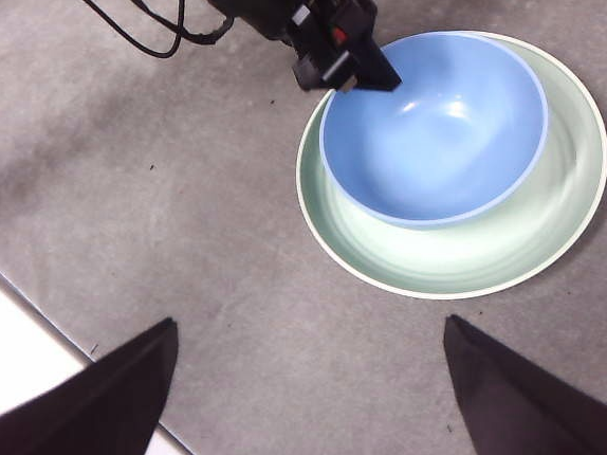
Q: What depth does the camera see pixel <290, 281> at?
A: 0.348 m
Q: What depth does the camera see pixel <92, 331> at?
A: 0.384 m
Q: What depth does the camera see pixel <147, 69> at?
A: 0.473 m
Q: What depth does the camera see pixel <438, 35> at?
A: 0.316 m
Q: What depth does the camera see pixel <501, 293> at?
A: 0.301 m
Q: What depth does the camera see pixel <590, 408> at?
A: 0.078 m
